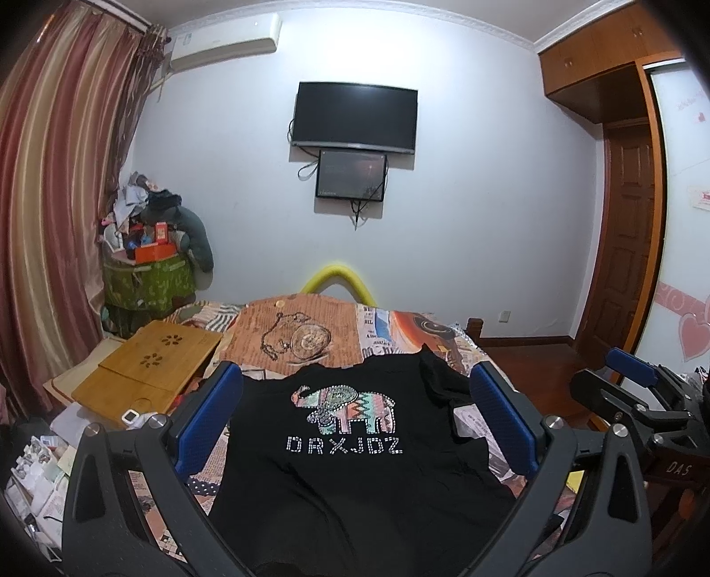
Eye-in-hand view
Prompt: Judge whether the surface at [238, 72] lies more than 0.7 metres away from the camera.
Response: Yes

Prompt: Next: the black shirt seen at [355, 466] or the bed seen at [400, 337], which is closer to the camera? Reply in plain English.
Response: The black shirt seen at [355, 466] and the bed seen at [400, 337] differ in depth, and the closer of them is the black shirt.

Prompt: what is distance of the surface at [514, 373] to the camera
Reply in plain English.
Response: The range from the camera to the surface at [514, 373] is 1.57 metres.

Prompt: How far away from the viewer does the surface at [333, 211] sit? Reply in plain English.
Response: In camera coordinates, the surface at [333, 211] has a depth of 1.61 metres.

